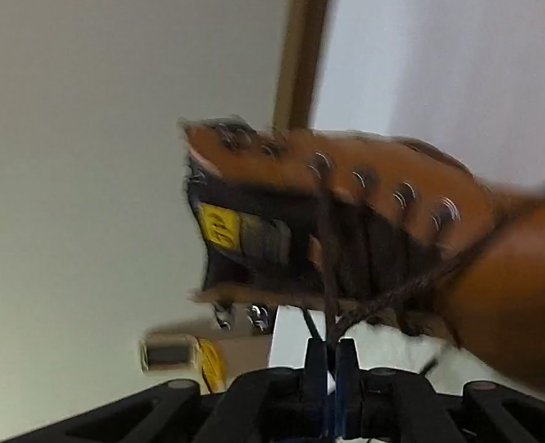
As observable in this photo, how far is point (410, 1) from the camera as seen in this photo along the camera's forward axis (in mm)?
295

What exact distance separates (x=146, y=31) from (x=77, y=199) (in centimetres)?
66.6

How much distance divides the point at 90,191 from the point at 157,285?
501mm

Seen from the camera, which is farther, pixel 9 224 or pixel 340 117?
pixel 9 224

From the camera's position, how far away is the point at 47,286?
166.8 cm

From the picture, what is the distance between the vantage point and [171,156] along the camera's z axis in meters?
1.737

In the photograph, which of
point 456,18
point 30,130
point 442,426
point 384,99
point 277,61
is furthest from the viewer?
point 277,61

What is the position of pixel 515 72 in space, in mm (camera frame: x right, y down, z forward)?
(136, -87, 225)

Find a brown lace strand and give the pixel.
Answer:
(325,259)

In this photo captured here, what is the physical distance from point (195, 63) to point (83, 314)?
3.601 feet

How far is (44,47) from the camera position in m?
1.385

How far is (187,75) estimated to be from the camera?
164.7cm

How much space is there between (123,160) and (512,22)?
159.8 centimetres

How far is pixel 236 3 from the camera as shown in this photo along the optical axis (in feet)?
5.290

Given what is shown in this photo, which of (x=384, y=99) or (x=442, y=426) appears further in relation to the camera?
(x=384, y=99)

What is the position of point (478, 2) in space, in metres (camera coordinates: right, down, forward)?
(0.124, -0.140, 0.241)

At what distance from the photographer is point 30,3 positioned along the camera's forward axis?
1.302 m

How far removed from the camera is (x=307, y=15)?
1711mm
